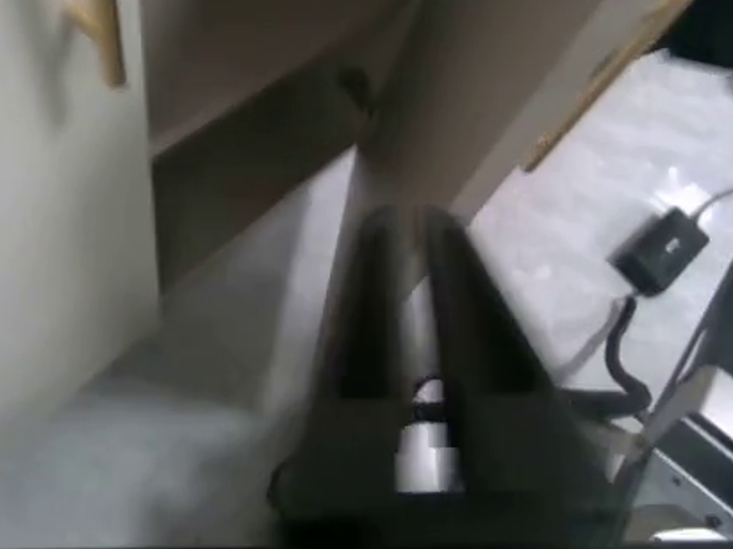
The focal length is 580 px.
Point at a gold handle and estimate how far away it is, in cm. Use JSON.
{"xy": [93, 15], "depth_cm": 26.4}
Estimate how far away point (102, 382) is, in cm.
73.2
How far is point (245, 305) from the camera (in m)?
0.844
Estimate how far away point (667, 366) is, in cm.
97.8
